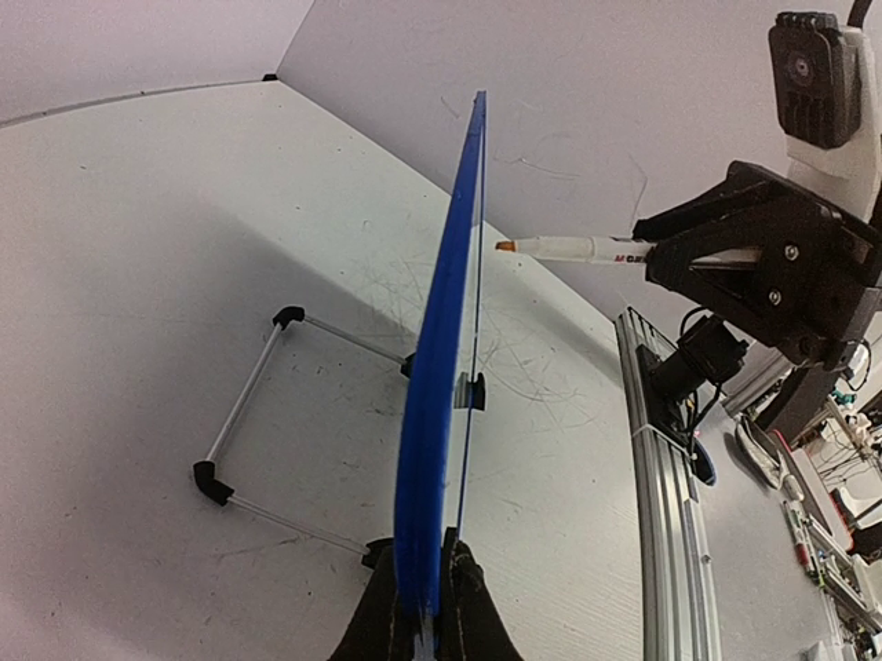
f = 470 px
What lateral correction lines the TCP up with the marker @ 558,248?
Answer:
4.6 cm right
Looking down the gripper's axis, how far ahead of the tips is the marker @ 558,248?
Answer:
9.6 cm
Should the gripper go up or down in the onboard camera view so it's aimed squarely at the marker @ 558,248?
Answer:
up
